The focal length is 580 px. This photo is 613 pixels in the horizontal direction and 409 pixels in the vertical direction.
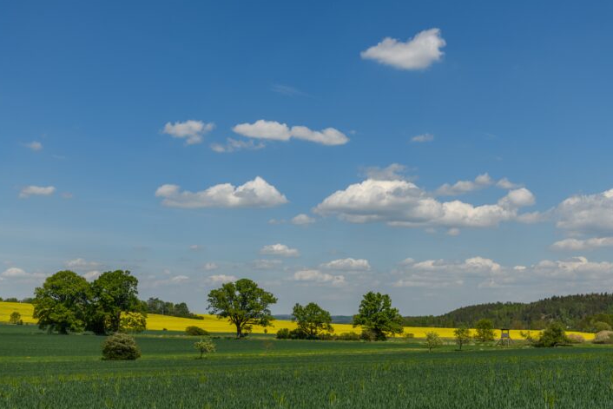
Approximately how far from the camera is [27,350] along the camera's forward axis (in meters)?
76.3

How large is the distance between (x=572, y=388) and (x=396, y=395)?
869cm

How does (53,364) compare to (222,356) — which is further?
(222,356)

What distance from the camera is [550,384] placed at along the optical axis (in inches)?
1079

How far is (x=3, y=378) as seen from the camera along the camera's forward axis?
39521 millimetres

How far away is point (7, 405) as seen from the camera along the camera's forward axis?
22533mm

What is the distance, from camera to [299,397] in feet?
74.1

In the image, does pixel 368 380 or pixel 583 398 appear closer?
pixel 583 398

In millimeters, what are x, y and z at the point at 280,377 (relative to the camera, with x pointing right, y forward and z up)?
(-1561, 34275, -10198)

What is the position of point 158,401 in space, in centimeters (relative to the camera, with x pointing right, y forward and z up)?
(-565, 2220, -754)

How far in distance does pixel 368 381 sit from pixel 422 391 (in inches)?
221

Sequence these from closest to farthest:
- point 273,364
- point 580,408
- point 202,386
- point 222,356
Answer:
1. point 580,408
2. point 202,386
3. point 273,364
4. point 222,356

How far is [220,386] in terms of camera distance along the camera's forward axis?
2837cm

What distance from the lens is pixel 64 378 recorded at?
122 ft

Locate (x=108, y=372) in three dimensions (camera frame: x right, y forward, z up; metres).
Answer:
(-14.84, 43.68, -12.61)

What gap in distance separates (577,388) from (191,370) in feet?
91.6

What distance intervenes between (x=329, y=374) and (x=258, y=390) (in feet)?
33.3

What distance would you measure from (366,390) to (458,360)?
3079 centimetres

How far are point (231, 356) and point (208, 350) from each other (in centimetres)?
334

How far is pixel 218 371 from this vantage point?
42230mm

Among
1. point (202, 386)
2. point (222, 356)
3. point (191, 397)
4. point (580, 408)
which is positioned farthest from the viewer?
point (222, 356)

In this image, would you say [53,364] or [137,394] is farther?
[53,364]

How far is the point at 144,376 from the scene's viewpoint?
3741 cm
